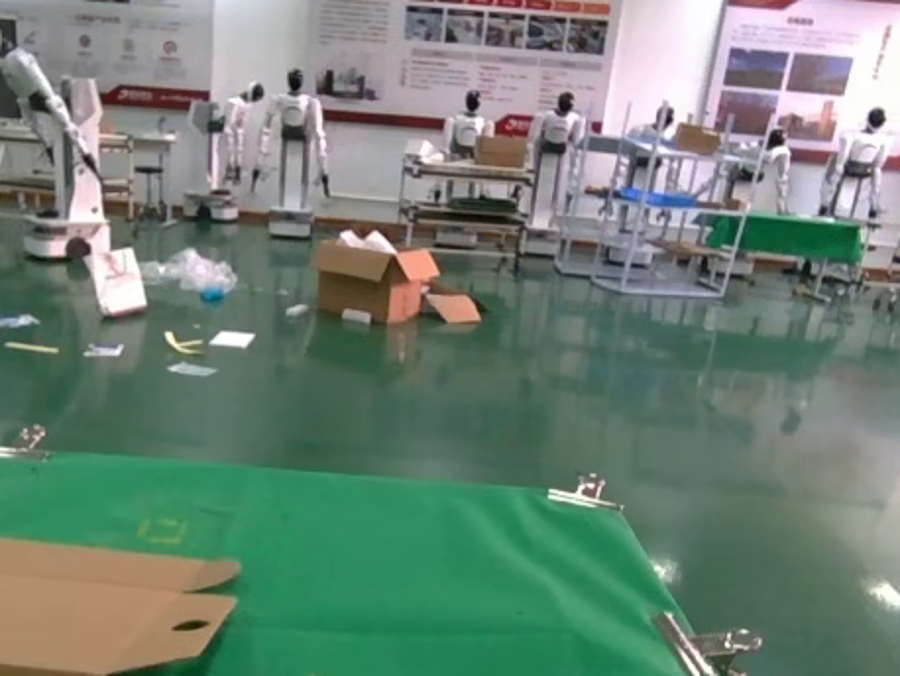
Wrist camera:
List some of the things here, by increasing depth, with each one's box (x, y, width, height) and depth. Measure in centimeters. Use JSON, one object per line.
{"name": "metal binder clip", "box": [548, 474, 77, 39], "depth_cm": 82.8}
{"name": "white humanoid robot", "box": [819, 106, 71, 114], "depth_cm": 597.1}
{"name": "white humanoid robot", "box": [529, 92, 57, 146], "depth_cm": 610.2}
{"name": "white humanoid robot", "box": [434, 90, 61, 158], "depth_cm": 625.2}
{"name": "white humanoid robot", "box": [252, 69, 78, 169], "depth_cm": 706.1}
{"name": "white humanoid robot", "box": [185, 83, 78, 139], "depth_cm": 733.5}

